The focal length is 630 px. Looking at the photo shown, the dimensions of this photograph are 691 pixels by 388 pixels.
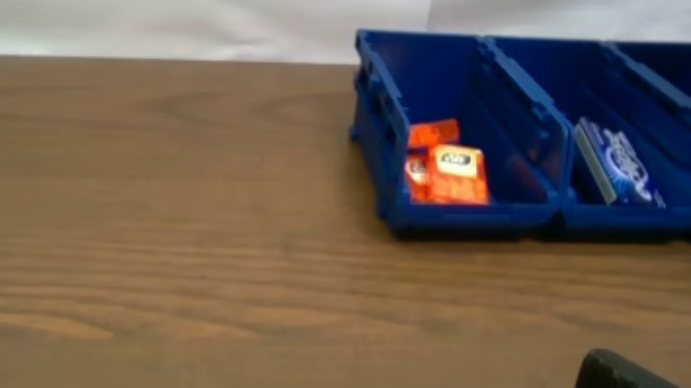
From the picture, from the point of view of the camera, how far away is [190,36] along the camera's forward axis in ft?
1.909

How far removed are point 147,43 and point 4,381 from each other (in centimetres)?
38.0

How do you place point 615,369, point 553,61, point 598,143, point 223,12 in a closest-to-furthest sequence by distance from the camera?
point 615,369 < point 598,143 < point 553,61 < point 223,12

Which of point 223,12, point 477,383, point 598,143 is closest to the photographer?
point 477,383

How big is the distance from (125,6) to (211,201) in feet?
0.822

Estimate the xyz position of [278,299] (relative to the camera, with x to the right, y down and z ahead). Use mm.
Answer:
(-38, 58, 353)

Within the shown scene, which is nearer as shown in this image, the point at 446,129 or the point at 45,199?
the point at 45,199

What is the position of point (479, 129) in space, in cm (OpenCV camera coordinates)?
(9.6, -4.8, 48.1)

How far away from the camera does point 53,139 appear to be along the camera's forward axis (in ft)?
1.489

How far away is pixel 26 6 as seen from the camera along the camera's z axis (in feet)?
1.765

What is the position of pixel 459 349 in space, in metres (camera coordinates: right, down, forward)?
(0.057, 0.080, 0.343)

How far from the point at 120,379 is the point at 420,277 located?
0.589 feet

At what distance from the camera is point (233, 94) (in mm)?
550

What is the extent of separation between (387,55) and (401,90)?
0.032 meters

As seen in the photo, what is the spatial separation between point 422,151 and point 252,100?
17.7 centimetres

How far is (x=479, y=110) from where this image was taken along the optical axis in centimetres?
48.1

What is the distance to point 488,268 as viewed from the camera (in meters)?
0.402

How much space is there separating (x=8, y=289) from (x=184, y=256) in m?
0.099

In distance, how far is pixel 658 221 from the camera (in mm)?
424

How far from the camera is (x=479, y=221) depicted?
0.401 meters

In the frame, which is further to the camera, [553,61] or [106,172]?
[553,61]

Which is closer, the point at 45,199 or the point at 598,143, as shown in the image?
the point at 45,199

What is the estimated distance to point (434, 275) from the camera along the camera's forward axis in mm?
388
